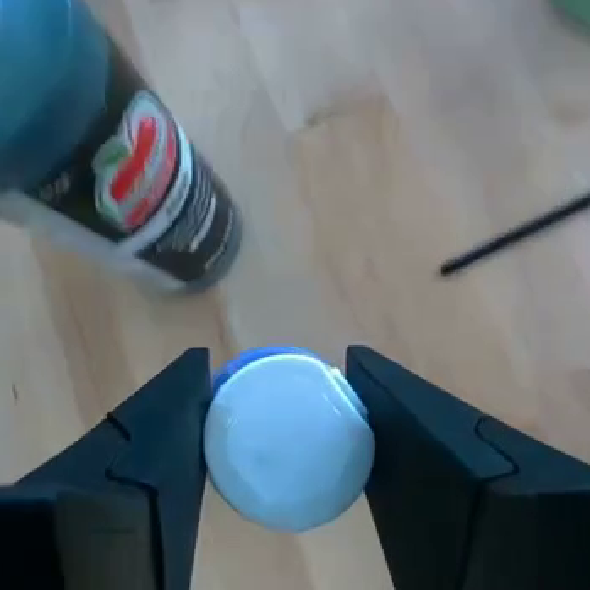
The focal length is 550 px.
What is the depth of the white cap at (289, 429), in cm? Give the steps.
Real span: about 2.8 cm
Edge pixels: (289, 347), (289, 531)
Apparent span = 531 - 347 = 184 px
Depth = focal length * real span / apparent span = 550 * 2.8 / 184 = 8.4 cm
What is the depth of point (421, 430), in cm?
7.6
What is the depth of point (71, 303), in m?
0.233
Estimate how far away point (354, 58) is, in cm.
22.4
